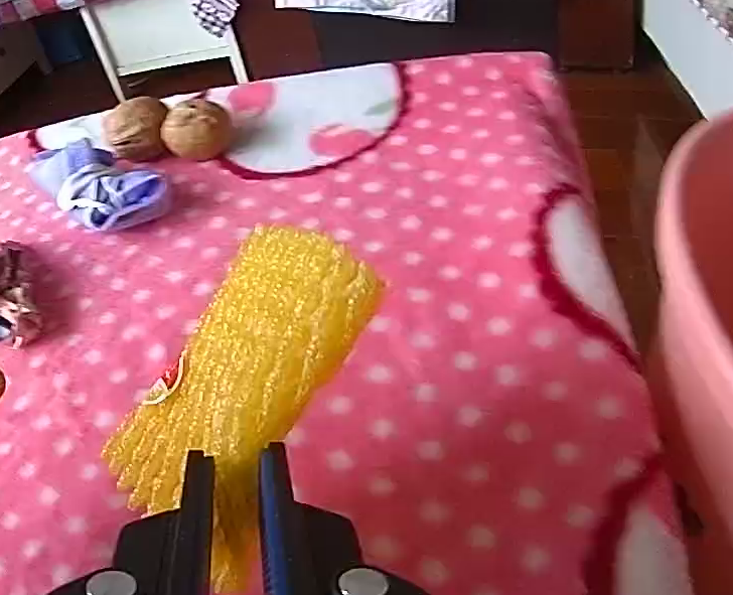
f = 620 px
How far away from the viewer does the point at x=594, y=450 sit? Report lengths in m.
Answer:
Measured from the camera, the point at x=594, y=450 is 0.167 meters away.
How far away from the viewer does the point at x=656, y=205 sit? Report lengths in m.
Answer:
Measured from the camera, the point at x=656, y=205 is 0.982 meters away.
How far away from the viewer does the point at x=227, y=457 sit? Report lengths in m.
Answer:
Measured from the camera, the point at x=227, y=457 is 0.123 meters away.
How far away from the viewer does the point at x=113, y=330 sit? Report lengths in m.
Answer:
Measured from the camera, the point at x=113, y=330 is 0.238 meters away.
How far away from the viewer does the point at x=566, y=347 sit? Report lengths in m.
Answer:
Measured from the camera, the point at x=566, y=347 is 0.193 meters away.
